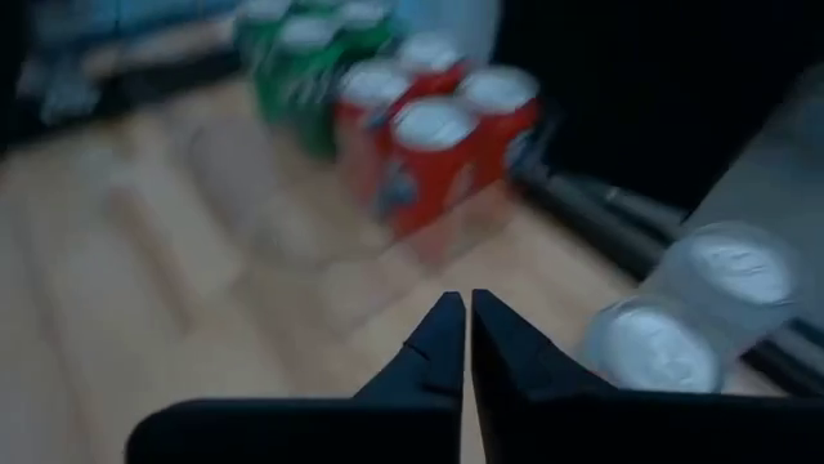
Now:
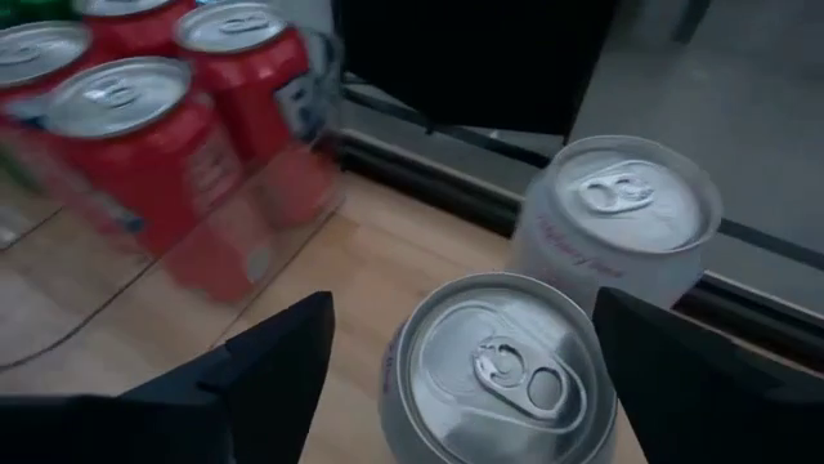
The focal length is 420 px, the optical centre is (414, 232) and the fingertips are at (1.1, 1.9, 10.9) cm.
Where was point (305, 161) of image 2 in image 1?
[504, 187]
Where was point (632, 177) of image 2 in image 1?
[748, 255]
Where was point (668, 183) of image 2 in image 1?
[772, 265]
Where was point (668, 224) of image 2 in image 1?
[765, 287]
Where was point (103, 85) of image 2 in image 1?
[423, 116]
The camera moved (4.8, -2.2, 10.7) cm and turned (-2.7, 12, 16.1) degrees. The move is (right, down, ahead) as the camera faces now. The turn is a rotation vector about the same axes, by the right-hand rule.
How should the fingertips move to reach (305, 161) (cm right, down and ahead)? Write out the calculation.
Match in image 1: (504, 187)
Lens distortion: small
Corrected for the turn = (504, 187) rotated by (2.7, -12, -16.1) degrees = (398, 157)
Disparity in x = 398 - 305 = 93 px
Pixels from centre = 398 - 414 = -16 px
Depth = (focal length * move right - pixels from centre * move ahead) / disparity = (420 * 4.8 - (-16) * 10.7) / 93 = (2016 - (-171.2)) / 93 = 2187.2 / 93 = 23.5 cm
Right of the camera = (x - centre x) * depth / focal length = (305 - 414) * 23.5 / 420 = -6.1 cm
Down from the camera = (y - centre y) * depth / focal length = (161 - 232) * 23.5 / 420 = -4.0 cm
Offset = (right, down, depth) - fingertips = (-6.1, -4.0, 23.5) - (1.1, 1.9, 10.9) = (-7.2, -5.9, 12.6) cm
Between the fingers? no
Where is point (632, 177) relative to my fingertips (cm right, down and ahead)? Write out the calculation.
Match in image 1: (748, 255)
Lens distortion: small, but the shift is too small to rely on once the turn is undone
Depth by eye ≈ 13.2 cm
Right of the camera = (x - centre x) * depth / focal length = (632 - 414) * 13.2 / 420 = 6.9 cm
Down from the camera = (y - centre y) * depth / focal length = (177 - 232) * 13.2 / 420 = -1.7 cm
Offset = (right, down, depth) - fingertips = (6.9, -1.7, 13.2) - (1.1, 1.9, 10.9) = (5.8, -3.6, 2.3) cm
Between the fingers? no
